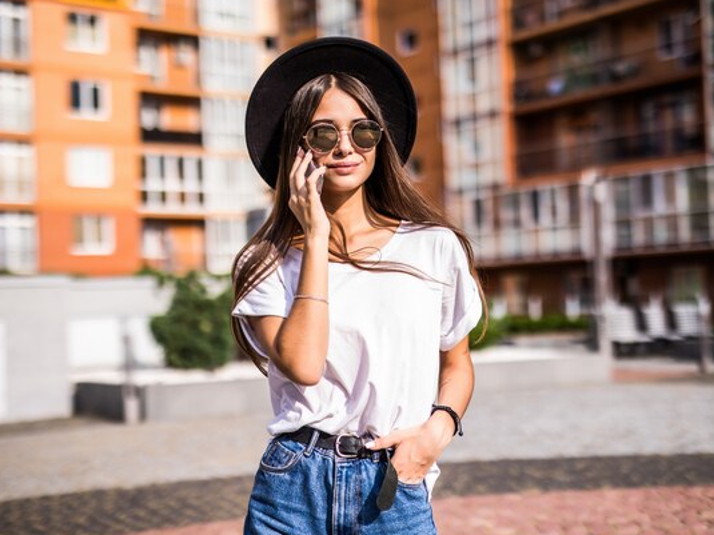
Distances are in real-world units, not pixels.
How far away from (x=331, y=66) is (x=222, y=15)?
45.7 meters

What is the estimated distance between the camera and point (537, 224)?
3655 centimetres

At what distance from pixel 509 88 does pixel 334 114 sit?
123 feet

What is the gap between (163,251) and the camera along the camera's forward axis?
1679 inches

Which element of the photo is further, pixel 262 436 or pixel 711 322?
pixel 711 322

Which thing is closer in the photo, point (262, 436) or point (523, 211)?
point (262, 436)

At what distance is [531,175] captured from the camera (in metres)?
38.3

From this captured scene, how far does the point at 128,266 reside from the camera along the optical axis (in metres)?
41.3

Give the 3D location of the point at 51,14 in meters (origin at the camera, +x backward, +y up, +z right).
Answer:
(-39.14, 9.89, -11.92)

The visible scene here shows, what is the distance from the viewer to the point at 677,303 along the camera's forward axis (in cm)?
3260

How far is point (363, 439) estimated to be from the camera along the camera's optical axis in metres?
2.19

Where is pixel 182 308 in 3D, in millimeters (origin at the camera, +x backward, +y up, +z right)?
(-14389, -596, -2517)

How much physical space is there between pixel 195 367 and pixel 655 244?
22.4 m

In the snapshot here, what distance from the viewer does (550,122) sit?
38108mm

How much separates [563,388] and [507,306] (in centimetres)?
2389

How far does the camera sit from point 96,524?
6.64 meters

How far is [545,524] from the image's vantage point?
6.01m

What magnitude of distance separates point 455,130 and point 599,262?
2118 centimetres

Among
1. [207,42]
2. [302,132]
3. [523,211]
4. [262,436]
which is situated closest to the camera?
[302,132]

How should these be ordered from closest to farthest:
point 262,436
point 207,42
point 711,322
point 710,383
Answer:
1. point 262,436
2. point 710,383
3. point 711,322
4. point 207,42

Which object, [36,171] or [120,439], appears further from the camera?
[36,171]

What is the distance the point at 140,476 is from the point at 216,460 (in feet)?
2.81

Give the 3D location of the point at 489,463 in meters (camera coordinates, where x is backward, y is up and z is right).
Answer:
(-8.48, -1.68, 1.13)
